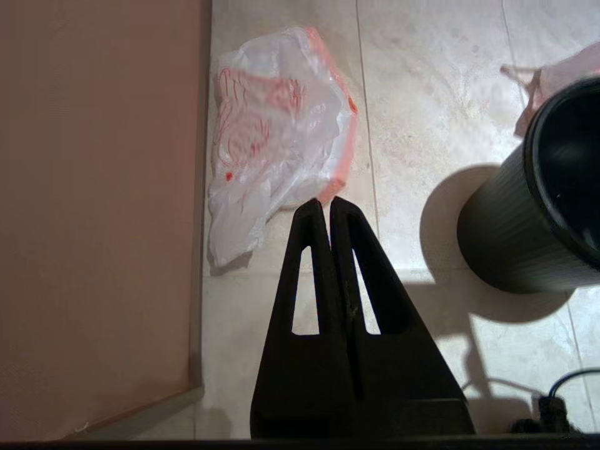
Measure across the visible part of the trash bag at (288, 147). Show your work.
Physical span ≈ 23.8 cm
Opposite edges: (213, 144), (352, 151)
Span in pixels = √((352 - 213)² + (151 - 144)²) = 139 px
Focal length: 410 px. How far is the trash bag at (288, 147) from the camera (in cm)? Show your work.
Depth = focal length × physical span / span in pixels = 410 × 23.8 / 139 = 70.2 cm
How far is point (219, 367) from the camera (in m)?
0.638
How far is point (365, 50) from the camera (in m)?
0.779
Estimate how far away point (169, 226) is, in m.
0.530
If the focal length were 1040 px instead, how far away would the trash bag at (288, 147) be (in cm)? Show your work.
Depth = focal length × physical span / span in pixels = 1040 × 23.8 / 139 = 178.1 cm
